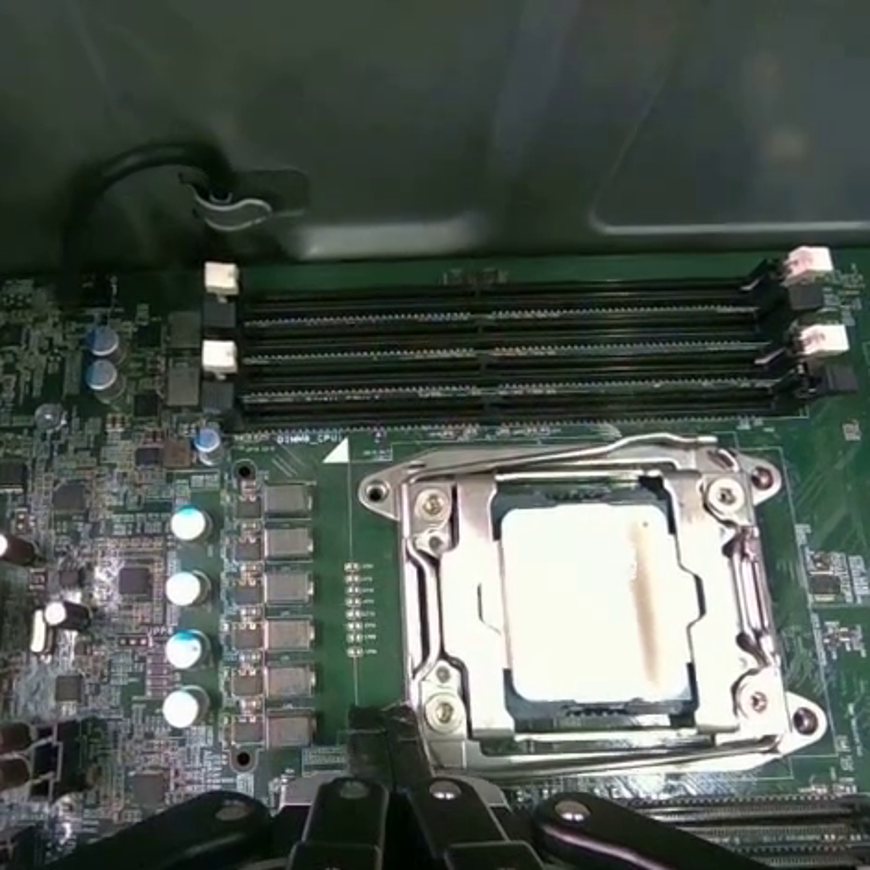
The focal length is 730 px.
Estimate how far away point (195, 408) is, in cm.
18.2
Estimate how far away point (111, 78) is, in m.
0.137
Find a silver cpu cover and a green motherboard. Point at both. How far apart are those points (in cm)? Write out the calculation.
Silver cpu cover: pixel (589, 615), depth ≈ 16.3 cm
Green motherboard: pixel (74, 471), depth ≈ 18.2 cm
Offset across the image ≈ 12.6 cm
Depth offset = 18.2 - 16.3 = 1.9 cm
Straight-line distance = sqrt(offset across the image^2 + depth offset^2) = sqrt(12.6^2 + 1.9^2) = 12.7 cm
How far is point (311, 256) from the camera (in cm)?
19.5
